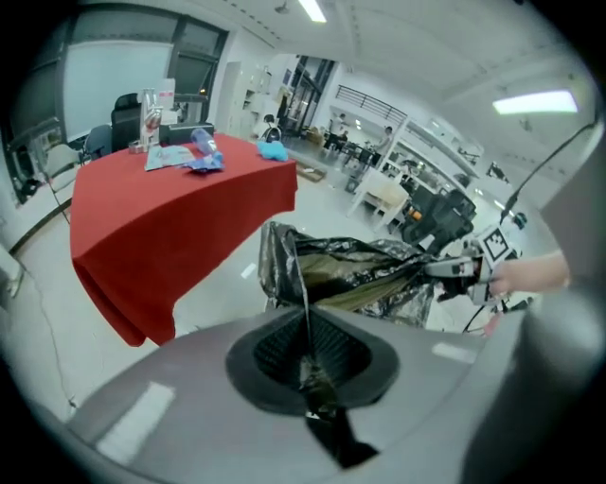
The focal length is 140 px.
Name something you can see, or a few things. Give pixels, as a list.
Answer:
- bag (360, 275)

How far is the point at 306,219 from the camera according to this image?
1.797 meters

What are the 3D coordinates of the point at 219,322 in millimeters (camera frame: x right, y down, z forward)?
(-511, 509, 710)

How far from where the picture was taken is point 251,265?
1.075 meters

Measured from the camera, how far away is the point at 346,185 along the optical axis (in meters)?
3.186

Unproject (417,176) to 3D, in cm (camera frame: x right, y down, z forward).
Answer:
(217.2, -120.3, 221.2)

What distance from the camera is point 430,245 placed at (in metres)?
1.234

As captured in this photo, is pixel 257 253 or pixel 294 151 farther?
pixel 294 151

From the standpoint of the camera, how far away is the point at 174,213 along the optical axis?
24.6 cm

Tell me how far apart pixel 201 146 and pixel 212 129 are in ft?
0.938

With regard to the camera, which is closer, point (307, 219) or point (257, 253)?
point (257, 253)

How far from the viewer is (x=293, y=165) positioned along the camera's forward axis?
0.651 meters

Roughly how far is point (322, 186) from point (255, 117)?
7.284 feet

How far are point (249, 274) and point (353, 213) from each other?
2036mm

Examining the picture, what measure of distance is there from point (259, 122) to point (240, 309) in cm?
286.2

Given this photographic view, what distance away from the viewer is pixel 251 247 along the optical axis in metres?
1.197

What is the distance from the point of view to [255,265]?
3.565 ft

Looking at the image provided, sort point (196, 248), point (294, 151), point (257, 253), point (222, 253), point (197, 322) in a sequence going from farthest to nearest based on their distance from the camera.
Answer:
point (294, 151), point (257, 253), point (197, 322), point (222, 253), point (196, 248)
